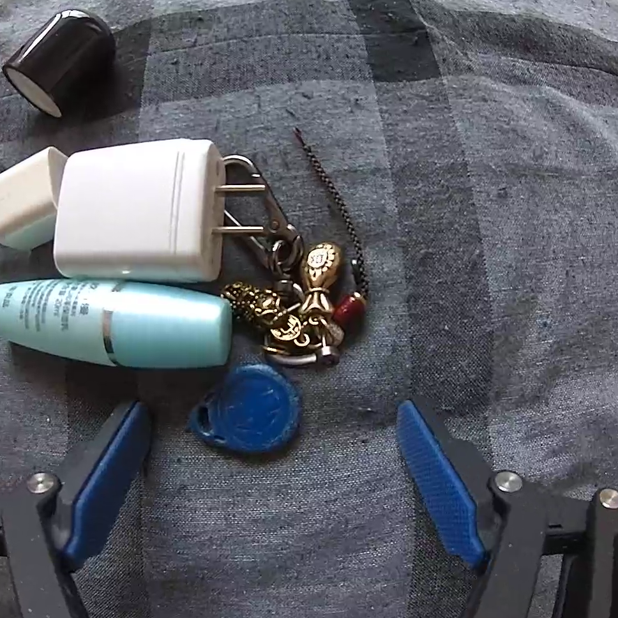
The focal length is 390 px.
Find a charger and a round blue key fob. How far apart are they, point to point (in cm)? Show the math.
Charger: at (139, 212), depth ~ 10.4 cm
Round blue key fob: at (252, 414), depth ~ 11.0 cm
Gap in the image plane ~ 6.6 cm
Depth gap = 11.0 - 10.4 = 0.6 cm
Distance = sqrt(gap in the image plane**2 + depth gap**2) = sqrt(6.6**2 + 0.6**2) = 6.6 cm
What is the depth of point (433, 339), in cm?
11.2
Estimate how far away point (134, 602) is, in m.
0.101
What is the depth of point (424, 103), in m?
0.124
